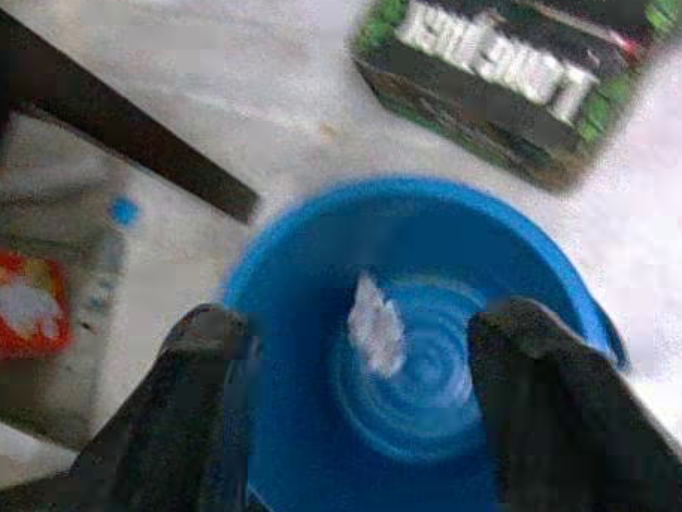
> please estimate depth for pixel (217, 27)
Tell me briefly.
Roughly 69.8 cm from the viewpoint.
> Which is nearer to the camera, would you say: pixel (214, 256) or pixel (388, 270)? Tell me briefly.
Pixel (388, 270) is in front.
> If you measured from the camera, how much farther would pixel (633, 250) be than pixel (609, 44)? Tell me briefly.
Estimated 11.1 cm.
> How far away from the viewer does pixel (603, 444) sit? Tell me briefly.
Roughly 6.2 cm.
> Check: pixel (661, 223) nearer than 20 cm to camera?
No.
> What's the 3D distance pixel (661, 223) to pixel (214, 256)? Tell me briefly.
It comes to 44.4 cm.
